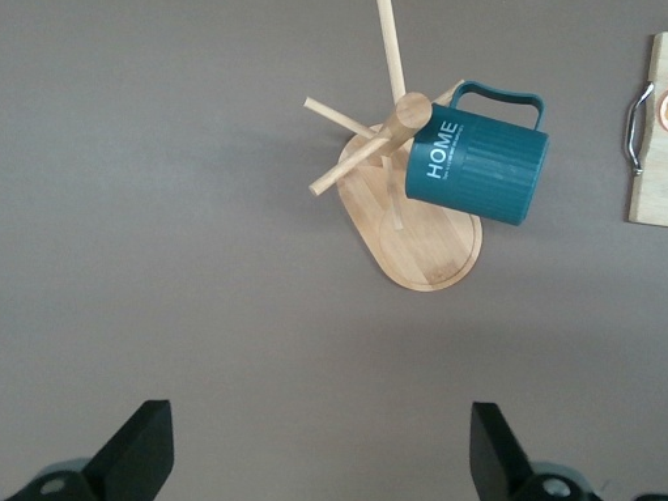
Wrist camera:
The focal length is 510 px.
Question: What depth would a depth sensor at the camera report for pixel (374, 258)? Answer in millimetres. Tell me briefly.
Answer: Estimated at 626 millimetres.

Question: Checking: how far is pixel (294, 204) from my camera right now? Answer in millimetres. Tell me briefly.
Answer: Depth: 626 millimetres.

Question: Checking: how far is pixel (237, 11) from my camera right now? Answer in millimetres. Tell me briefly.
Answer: It's 608 millimetres away.

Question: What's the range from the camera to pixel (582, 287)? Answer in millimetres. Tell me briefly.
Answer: 641 millimetres, roughly.

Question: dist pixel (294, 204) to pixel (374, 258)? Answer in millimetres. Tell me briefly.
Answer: About 118 millimetres apart.

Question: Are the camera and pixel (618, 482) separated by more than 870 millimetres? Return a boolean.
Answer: False

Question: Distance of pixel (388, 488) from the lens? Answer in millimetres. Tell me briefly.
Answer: The depth is 656 millimetres.

